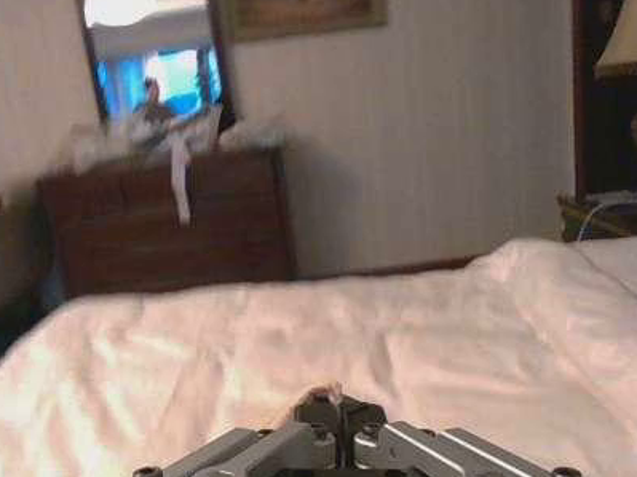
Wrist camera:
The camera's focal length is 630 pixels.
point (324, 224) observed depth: 3.55 m
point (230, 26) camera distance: 3.29 m
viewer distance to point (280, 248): 3.04 m
